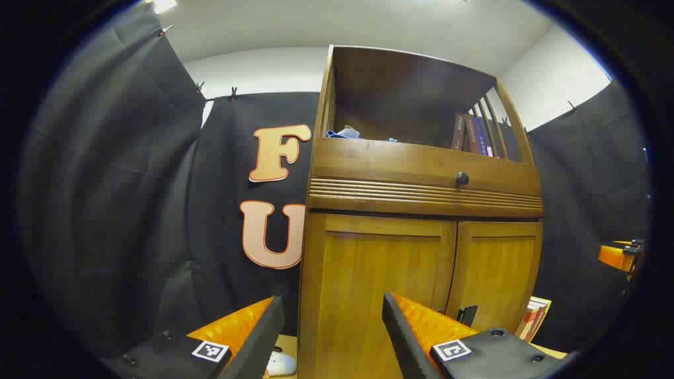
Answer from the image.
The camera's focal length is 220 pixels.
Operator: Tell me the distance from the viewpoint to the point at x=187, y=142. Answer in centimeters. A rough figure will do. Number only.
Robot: 82
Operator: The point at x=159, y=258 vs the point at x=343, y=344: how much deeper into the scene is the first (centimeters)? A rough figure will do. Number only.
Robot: 29
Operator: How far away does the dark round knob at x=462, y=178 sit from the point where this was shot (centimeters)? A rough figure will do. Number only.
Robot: 34
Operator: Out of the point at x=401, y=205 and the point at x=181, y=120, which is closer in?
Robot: point at x=401, y=205
